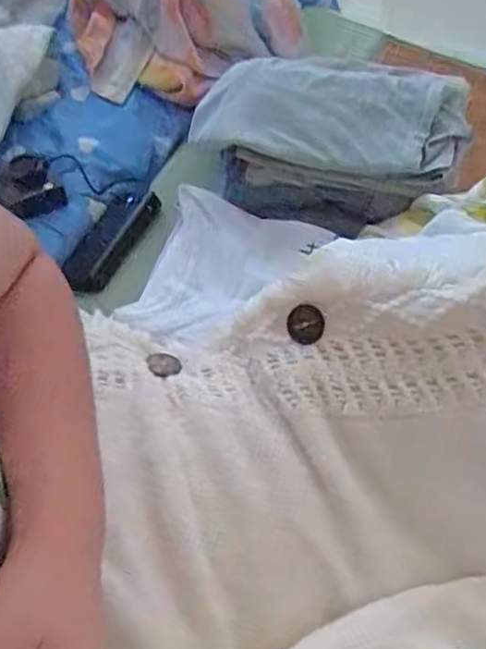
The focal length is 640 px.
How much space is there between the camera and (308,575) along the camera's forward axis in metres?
0.422

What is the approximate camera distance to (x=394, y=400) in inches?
17.46

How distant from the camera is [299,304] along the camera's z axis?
0.485 m

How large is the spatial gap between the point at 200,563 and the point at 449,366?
0.208m

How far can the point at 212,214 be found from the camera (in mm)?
774

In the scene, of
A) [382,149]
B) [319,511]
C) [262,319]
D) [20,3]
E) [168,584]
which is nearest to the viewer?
[168,584]

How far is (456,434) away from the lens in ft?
1.435

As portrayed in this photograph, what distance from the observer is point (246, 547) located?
416mm

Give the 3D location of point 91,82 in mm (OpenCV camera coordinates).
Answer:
(-224, -357, 954)

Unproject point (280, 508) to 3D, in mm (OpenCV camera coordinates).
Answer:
(25, 124, 432)

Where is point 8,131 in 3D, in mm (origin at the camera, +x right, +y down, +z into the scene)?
(-329, -271, 903)

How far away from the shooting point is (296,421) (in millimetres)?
454

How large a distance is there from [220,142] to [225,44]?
0.257 metres

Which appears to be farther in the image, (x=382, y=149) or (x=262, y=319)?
(x=382, y=149)

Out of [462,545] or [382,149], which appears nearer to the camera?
[462,545]

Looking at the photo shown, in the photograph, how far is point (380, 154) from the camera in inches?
28.24

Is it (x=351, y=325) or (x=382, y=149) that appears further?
(x=382, y=149)

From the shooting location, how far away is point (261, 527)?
0.425 m

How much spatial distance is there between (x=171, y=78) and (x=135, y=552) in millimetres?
736

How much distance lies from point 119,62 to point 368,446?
0.765m

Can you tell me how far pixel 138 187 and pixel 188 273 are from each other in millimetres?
191

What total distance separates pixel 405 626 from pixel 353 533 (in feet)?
0.212

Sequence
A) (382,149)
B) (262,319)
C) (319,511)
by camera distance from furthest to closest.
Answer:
(382,149) → (262,319) → (319,511)
